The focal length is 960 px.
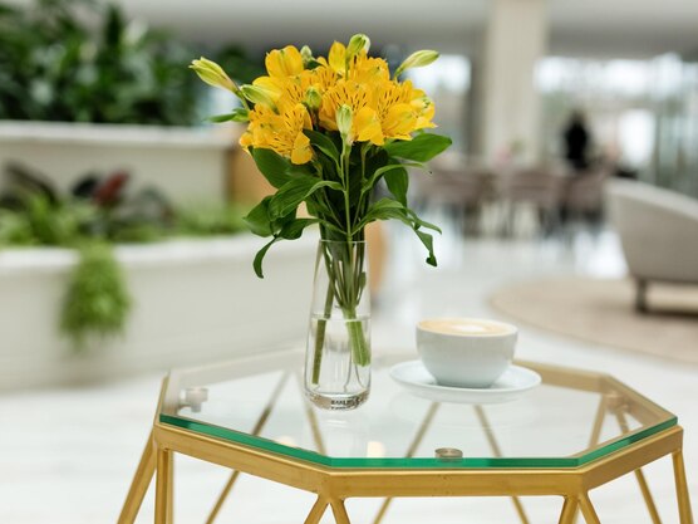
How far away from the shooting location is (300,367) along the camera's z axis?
81.4 inches

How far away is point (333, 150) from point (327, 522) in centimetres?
142

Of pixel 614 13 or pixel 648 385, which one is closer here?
pixel 648 385

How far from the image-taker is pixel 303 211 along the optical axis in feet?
19.2

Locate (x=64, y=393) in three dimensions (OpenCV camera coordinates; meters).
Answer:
(-1.18, 0.55, 3.99)

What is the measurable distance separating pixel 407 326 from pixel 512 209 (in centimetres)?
692

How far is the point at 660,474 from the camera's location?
3.12 metres

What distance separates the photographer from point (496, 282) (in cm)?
790

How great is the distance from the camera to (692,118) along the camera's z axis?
18.7 m

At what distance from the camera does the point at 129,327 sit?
4.39 m

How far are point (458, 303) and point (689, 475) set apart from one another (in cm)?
362

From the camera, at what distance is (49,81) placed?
558 centimetres

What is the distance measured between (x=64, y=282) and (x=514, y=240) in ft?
28.4

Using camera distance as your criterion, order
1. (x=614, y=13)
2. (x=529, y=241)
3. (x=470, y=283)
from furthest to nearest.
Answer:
(x=614, y=13) > (x=529, y=241) > (x=470, y=283)

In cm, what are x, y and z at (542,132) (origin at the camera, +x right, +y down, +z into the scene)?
(425, -283, 2108)

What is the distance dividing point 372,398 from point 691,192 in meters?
18.4

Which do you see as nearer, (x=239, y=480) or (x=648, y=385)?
(x=239, y=480)

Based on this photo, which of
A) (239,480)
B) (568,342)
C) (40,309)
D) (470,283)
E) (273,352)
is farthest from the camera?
(470,283)

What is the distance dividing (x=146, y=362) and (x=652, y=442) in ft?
10.4

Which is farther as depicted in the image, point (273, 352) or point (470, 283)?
point (470, 283)

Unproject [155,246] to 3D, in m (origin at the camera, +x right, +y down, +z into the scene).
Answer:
(-0.93, -0.07, 4.59)

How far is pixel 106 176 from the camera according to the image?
209 inches

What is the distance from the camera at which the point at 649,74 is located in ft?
68.0
